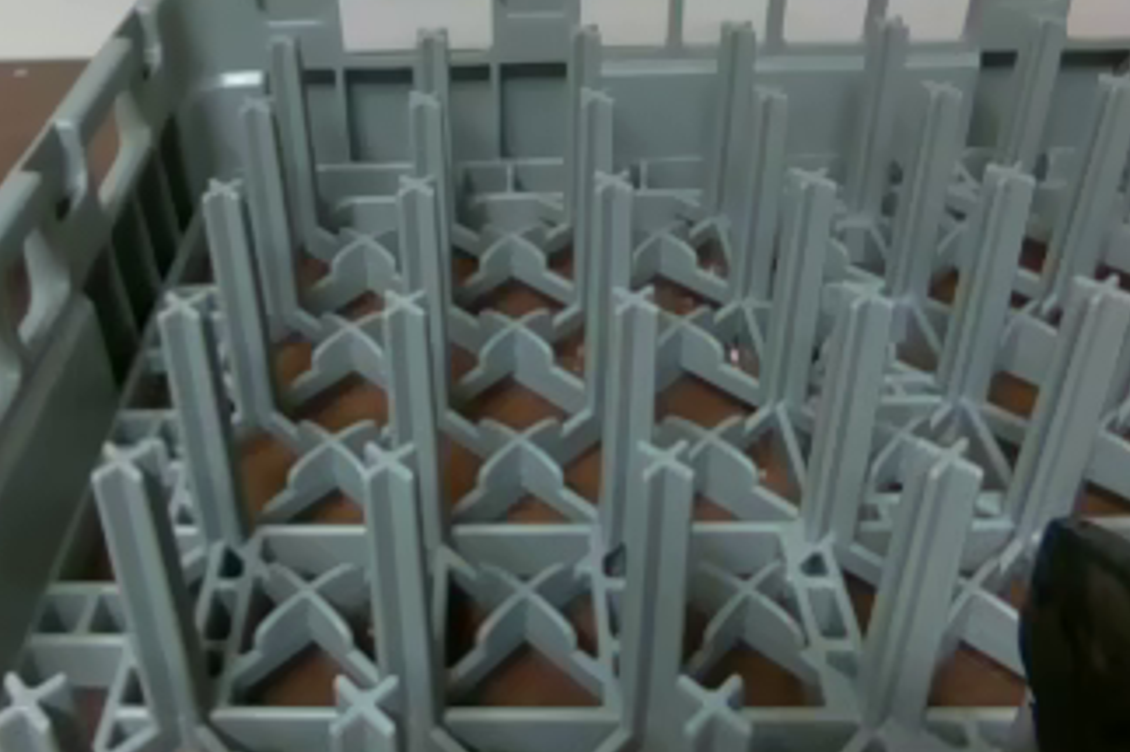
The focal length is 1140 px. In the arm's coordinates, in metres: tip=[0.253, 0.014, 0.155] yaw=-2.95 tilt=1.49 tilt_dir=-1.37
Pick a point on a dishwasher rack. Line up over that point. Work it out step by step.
Dishwasher rack: at (732, 466)
Spot straight below the gripper: below the picture
Error right in the picture ≈ 0.071 m
Error up in the picture ≈ 0.175 m
Picture right, in the arm's axes = (cos(yaw), sin(yaw)) = (cos(-2.95), sin(-2.95)) = (-0.982, -0.190)
Picture up, in the arm's axes = (-sin(yaw), cos(yaw)) = (0.190, -0.982)
Move = error right * picture right + error up * picture up = 0.071 * (-0.982, -0.190) + 0.175 * (0.190, -0.982) = (-0.036, -0.185) m
New position = tip + move = (0.253, 0.014) + (-0.036, -0.185) = (0.217, -0.171) m
Length of the move = sqrt((-0.036)^2 + (-0.185)^2) = 0.188 m
Lined up before moving (within 0.02 m)? 0.188 >= 0.02, so no
